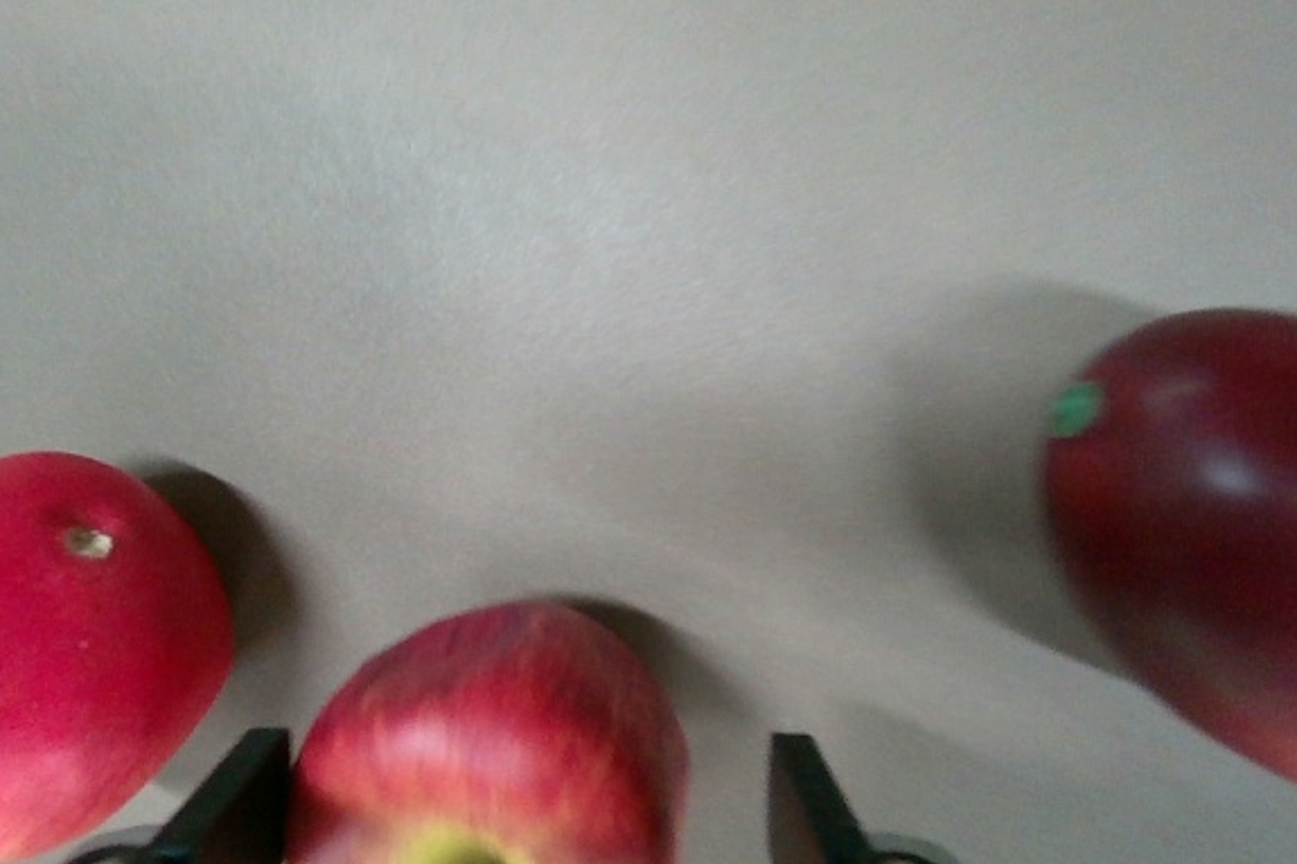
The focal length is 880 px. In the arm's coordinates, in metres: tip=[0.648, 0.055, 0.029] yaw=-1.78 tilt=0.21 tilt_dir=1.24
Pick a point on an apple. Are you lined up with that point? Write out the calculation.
Apple: at (490, 790)
Going straight down, the gripper lands at: (529, 786)
Error right in the image ≈ 0.004 m
Error up in the image ≈ 0.015 m
Image right, in the arm's axes = (cos(yaw), sin(yaw)) = (cos(-1.78), sin(-1.78)) = (-0.208, -0.978)
Image up, in the arm's axes = (-sin(yaw), cos(yaw)) = (0.978, -0.208)
Move = error right × image right + error up × image up = 0.004 × (-0.208, -0.978) + 0.015 × (0.978, -0.208) = (0.014, -0.007) m
Target = tip + move = (0.648, 0.055) + (0.014, -0.007) = (0.662, 0.048) m
Distance to move = √(0.014² + (-0.007)²) = 0.016 m
Lined up (within 0.02 m)? 0.016 < 0.02, so yes
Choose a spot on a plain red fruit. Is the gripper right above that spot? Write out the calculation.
Plain red fruit: at (1171, 456)
Going straight down, the gripper lands at: (529, 786)
Error right in the image ≈ 0.099 m
Error up in the image ≈ 0.063 m
Image right, in the arm's axes = (cos(yaw), sin(yaw)) = (cos(-1.78), sin(-1.78)) = (-0.208, -0.978)
Image up, in the arm's axes = (-sin(yaw), cos(yaw)) = (0.978, -0.208)
Move = error right × image right + error up × image up = 0.099 × (-0.208, -0.978) + 0.063 × (0.978, -0.208) = (0.041, -0.110) m
Target = tip + move = (0.648, 0.055) + (0.041, -0.110) = (0.689, -0.055) m
Distance to move = √(0.041² + (-0.110)²) = 0.117 m
Lined up (within 0.02 m)? 0.117 ≥ 0.02, so no
